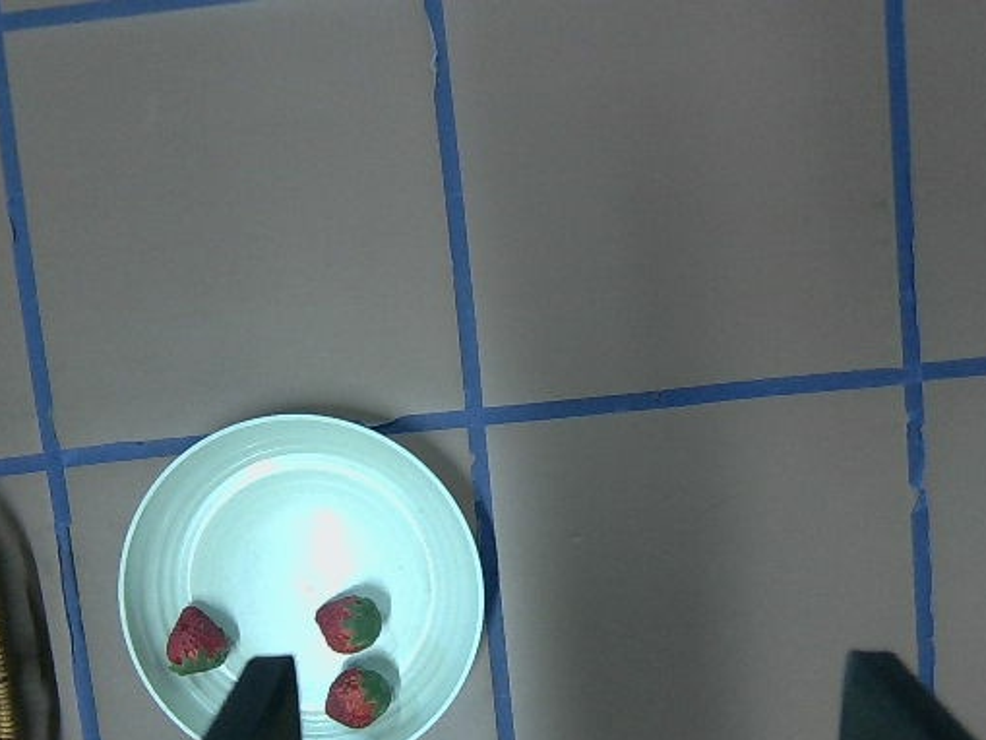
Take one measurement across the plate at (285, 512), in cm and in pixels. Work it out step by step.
Actual size ~ 19.8 cm
Opposite edges: (126, 532), (477, 649)
Apparent size = sqrt((477 - 126)**2 + (649 - 532)**2) = 370 px
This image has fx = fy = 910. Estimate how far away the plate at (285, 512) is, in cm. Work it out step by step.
Distance from the camera = focal length * actual size / apparent size = 910 * 19.8 / 370 = 48.7 cm
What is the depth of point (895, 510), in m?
0.50
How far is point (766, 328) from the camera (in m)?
0.49
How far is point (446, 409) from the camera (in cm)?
49.9
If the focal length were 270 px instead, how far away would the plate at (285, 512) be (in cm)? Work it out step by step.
Distance from the camera = focal length * actual size / apparent size = 270 * 19.8 / 370 = 14.4 cm
